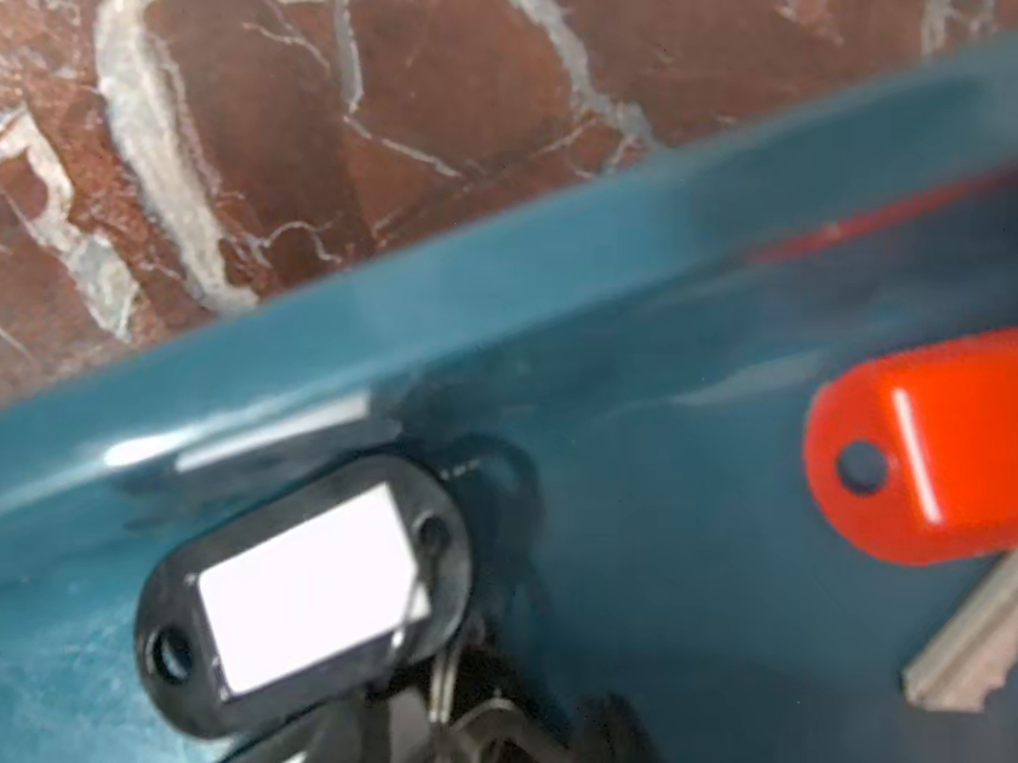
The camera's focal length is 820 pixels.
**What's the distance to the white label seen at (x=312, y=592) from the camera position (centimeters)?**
That's 9.1 cm.

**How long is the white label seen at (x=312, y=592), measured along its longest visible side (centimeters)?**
2.4 cm end to end.

